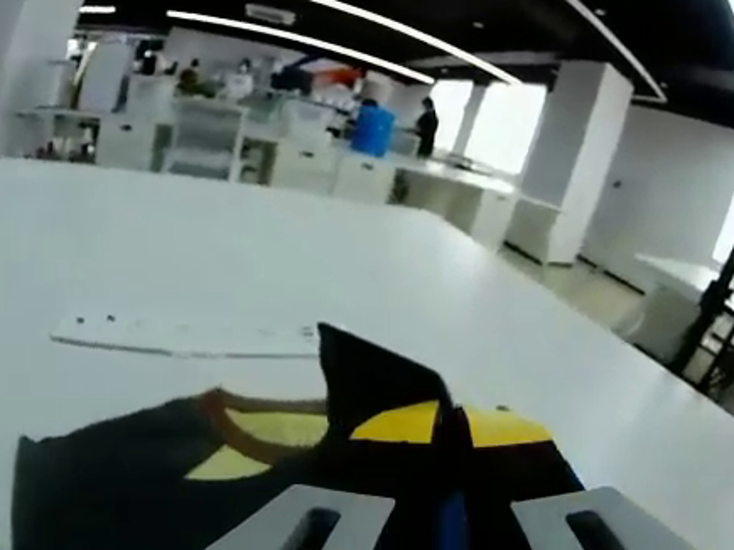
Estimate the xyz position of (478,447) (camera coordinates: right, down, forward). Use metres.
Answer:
(0.027, 0.046, 0.084)

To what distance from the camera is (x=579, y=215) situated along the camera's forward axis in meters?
3.683

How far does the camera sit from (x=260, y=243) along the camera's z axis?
1.684 feet

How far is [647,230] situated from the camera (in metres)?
3.510

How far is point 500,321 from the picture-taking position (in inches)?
18.02

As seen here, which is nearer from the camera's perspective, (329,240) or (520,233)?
(329,240)

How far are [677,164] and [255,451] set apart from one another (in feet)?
16.698

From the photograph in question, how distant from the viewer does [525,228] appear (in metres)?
3.745

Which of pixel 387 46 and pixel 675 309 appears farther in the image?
pixel 387 46

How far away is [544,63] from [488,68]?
1.060 metres

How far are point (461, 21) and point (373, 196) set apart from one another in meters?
3.198

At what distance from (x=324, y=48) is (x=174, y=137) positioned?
5.029m

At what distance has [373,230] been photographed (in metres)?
0.717

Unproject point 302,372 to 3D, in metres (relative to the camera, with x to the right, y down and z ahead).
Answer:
(-0.056, 0.080, 0.290)

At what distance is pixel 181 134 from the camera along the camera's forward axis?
167.3cm

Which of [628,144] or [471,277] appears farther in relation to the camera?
[628,144]

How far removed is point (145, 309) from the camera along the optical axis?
30.1 cm

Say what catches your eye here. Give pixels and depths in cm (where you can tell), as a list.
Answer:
- thin white strip (183,334): 28.8 cm
- garment (151,479)
